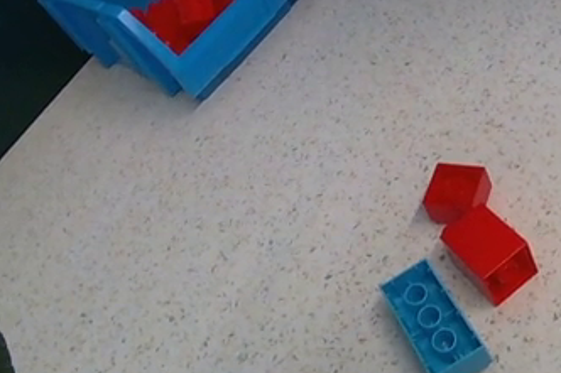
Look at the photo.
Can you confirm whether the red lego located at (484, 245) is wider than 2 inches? no
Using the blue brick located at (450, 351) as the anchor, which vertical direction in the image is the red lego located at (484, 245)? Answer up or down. up
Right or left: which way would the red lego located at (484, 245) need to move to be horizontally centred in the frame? left
